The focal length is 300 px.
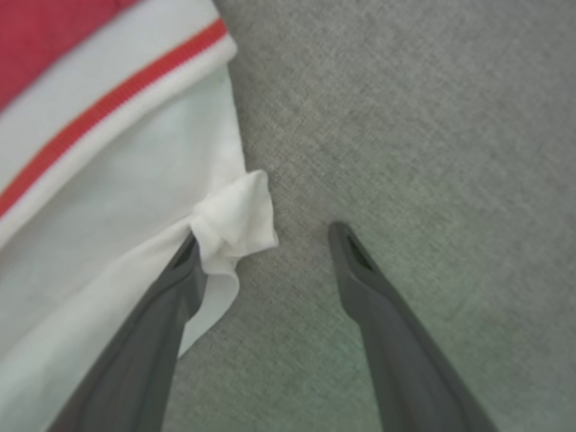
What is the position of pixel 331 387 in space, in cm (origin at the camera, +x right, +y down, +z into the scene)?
(1.5, 6.1, 10.5)

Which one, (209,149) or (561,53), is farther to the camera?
(561,53)

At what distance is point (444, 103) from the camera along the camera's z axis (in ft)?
0.319

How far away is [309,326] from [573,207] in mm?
109

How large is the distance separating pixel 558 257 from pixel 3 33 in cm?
19.5

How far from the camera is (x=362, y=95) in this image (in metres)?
0.092

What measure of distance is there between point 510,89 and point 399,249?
0.218 feet

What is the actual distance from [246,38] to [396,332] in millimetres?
88

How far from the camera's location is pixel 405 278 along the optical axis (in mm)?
103

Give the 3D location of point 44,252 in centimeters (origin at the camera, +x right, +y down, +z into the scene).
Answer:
(-7.7, 1.2, 8.5)

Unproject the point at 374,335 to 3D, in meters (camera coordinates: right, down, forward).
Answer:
(0.021, 0.029, 0.072)

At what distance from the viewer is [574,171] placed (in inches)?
4.37

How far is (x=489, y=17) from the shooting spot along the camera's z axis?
0.320 feet

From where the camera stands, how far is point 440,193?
0.331 feet

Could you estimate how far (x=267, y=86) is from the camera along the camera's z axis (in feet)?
0.282

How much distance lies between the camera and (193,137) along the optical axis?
8.2 cm

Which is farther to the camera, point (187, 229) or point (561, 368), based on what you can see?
point (561, 368)

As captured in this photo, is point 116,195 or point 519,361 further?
point 519,361

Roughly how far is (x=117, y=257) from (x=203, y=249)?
0.030 m

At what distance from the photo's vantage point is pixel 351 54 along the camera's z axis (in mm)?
90

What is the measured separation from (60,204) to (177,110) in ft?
0.151
